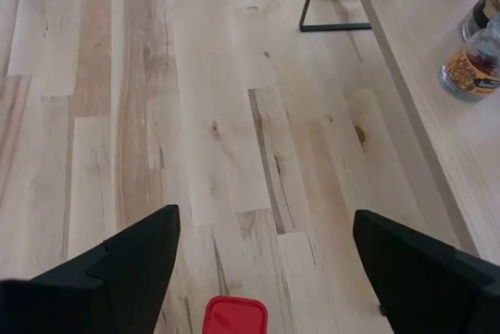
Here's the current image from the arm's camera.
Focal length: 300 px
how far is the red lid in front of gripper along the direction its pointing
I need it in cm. 7.7 centimeters
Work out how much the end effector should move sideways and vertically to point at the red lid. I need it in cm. 1.5 centimeters left, 12.6 centimeters down
